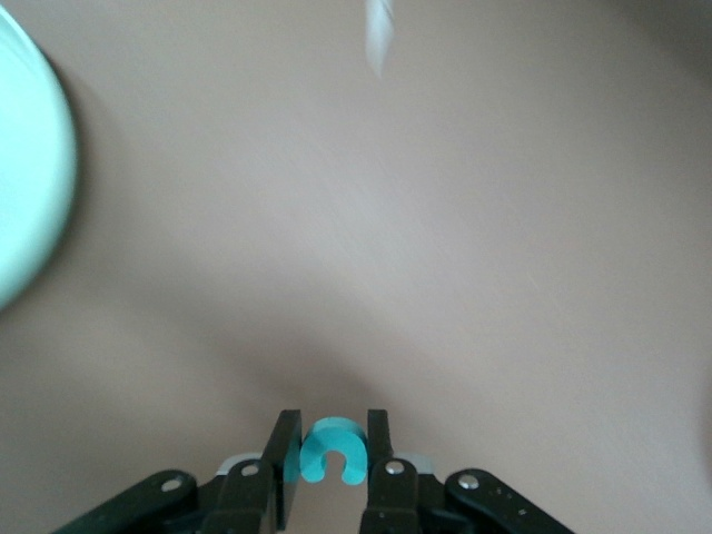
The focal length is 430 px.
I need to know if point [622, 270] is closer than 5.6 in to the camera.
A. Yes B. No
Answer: B. No
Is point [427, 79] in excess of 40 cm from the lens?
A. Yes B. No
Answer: B. No
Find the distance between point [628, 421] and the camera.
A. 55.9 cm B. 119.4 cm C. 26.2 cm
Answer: C. 26.2 cm
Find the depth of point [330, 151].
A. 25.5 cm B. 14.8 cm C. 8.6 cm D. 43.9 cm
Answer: A. 25.5 cm
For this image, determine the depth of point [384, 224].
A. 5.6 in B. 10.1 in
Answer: B. 10.1 in
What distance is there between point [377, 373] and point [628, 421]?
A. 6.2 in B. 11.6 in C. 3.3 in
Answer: A. 6.2 in
